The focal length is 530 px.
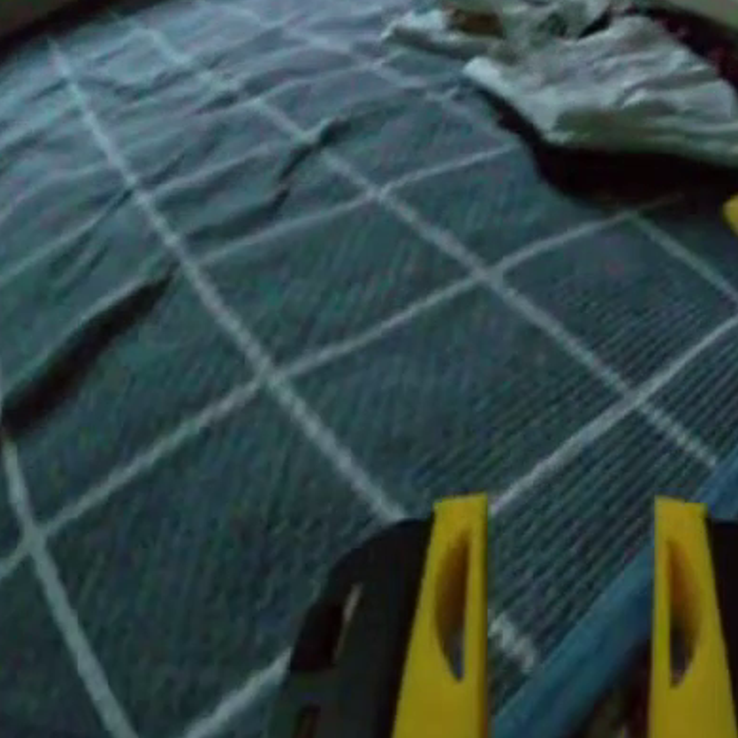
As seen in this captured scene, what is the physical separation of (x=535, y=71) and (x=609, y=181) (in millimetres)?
204

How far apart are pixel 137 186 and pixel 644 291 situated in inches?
22.46

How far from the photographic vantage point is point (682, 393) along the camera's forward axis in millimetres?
359

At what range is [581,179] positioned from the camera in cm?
56.2

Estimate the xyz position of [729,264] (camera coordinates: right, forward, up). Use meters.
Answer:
(0.353, 0.466, 0.127)

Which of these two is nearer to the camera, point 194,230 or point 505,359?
point 505,359

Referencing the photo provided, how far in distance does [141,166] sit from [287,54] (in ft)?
1.263

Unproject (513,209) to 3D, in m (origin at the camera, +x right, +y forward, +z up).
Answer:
(0.134, 0.525, 0.163)

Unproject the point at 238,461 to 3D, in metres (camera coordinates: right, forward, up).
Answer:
(-0.087, 0.353, -0.056)

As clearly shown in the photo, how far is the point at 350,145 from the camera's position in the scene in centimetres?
63.8

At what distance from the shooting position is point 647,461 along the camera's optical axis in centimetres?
32.1

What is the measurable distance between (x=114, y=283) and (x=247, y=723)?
0.400 metres

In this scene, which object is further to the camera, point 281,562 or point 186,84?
point 186,84

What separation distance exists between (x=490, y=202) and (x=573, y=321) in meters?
0.183

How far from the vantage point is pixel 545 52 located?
0.666 meters

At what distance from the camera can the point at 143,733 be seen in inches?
9.55

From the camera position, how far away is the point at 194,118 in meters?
0.745

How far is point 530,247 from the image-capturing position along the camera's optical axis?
1.584 ft

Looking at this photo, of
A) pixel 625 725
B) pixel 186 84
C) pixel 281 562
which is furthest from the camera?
pixel 186 84

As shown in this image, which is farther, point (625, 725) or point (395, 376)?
point (395, 376)

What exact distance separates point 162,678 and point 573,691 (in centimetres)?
22.5

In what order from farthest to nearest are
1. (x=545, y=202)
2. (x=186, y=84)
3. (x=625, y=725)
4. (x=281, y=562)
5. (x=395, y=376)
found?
(x=186, y=84), (x=545, y=202), (x=395, y=376), (x=281, y=562), (x=625, y=725)

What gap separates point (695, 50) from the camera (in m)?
0.785
